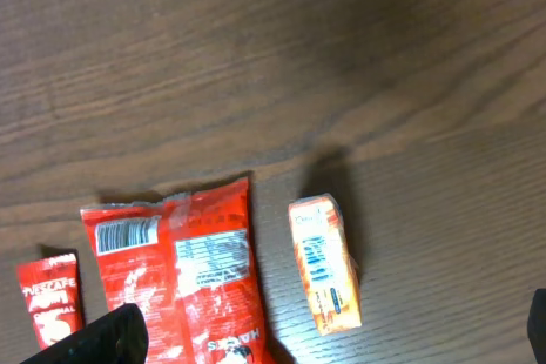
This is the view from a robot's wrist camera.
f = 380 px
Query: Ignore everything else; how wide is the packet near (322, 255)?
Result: roughly 0.028m
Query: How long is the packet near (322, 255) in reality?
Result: roughly 0.076m
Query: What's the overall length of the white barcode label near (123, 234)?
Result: roughly 0.040m
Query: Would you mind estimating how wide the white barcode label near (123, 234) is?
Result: roughly 0.019m
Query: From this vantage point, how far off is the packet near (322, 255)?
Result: roughly 0.208m
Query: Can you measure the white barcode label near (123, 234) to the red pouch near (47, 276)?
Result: roughly 0.076m
